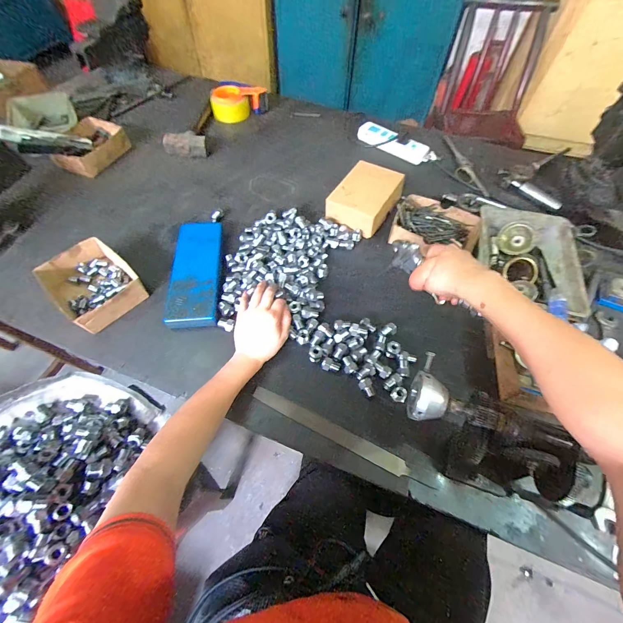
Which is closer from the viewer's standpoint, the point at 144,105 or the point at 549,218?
the point at 549,218

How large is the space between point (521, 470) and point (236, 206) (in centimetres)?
75.3

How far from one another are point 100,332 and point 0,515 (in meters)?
0.274

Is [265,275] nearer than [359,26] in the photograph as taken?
Yes

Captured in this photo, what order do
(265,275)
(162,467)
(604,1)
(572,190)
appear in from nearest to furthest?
(162,467) < (265,275) < (572,190) < (604,1)

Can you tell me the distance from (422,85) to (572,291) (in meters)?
2.027

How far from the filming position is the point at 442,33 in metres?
1.741

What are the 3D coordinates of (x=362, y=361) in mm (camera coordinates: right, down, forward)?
(86, 85, 506)

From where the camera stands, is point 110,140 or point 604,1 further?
point 604,1

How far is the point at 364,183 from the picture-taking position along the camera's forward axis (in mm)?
668

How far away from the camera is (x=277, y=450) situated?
97.8 centimetres

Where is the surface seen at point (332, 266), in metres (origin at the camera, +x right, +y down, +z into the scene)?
(0.044, -0.094, 0.619)

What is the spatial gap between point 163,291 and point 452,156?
828 mm

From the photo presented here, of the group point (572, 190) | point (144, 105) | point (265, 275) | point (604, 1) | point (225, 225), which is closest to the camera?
point (265, 275)

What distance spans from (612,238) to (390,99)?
6.056ft

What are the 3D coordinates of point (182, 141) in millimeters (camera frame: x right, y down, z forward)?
(-344, -454, 797)

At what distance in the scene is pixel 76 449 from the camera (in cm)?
43.0

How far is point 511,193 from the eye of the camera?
2.569 ft

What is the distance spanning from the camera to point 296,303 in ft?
1.817

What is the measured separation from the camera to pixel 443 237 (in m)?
0.659

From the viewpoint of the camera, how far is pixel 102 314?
0.511 meters

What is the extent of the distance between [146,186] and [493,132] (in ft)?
5.325

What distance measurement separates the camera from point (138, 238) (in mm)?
692
